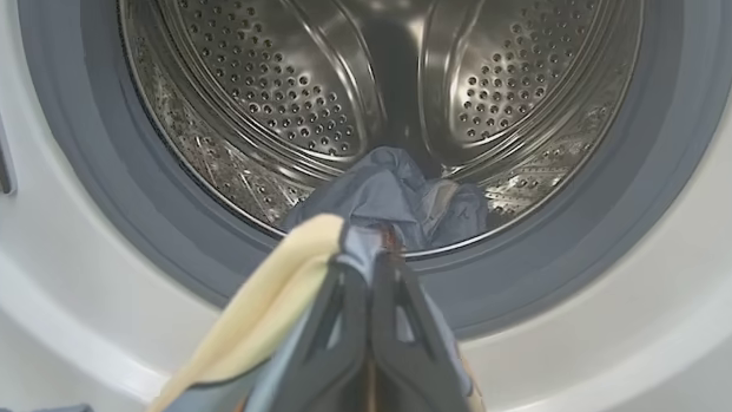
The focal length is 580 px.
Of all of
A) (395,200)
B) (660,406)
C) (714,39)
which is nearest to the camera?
(714,39)

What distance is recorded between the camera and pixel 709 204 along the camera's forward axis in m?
0.304

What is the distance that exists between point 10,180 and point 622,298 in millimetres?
338

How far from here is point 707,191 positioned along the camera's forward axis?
0.300 meters

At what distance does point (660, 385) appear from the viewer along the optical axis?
34.6 centimetres

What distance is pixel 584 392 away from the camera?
36.3cm

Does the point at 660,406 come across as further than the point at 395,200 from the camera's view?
No

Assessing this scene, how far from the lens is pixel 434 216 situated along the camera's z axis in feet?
1.562

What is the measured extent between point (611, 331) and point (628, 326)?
11 millimetres

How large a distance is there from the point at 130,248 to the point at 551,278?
0.769 feet

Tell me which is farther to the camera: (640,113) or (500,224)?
(500,224)

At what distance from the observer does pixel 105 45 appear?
29.5 centimetres

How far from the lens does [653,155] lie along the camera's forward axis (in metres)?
0.290

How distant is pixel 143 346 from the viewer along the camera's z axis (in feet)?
1.175

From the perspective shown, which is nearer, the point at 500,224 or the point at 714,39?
the point at 714,39

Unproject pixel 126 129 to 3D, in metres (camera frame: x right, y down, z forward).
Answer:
(-0.129, -0.041, 0.317)

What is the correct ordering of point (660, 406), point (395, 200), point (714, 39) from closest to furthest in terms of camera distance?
point (714, 39) < point (660, 406) < point (395, 200)

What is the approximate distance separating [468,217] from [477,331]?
0.379 ft

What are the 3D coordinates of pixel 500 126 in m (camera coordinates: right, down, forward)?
(0.150, -0.087, 0.634)

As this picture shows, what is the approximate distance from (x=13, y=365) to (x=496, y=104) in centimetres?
48.4

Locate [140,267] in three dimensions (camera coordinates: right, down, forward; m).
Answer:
(-0.124, 0.034, 0.331)

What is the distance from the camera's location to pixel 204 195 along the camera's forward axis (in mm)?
382

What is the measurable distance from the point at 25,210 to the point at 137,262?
0.063m
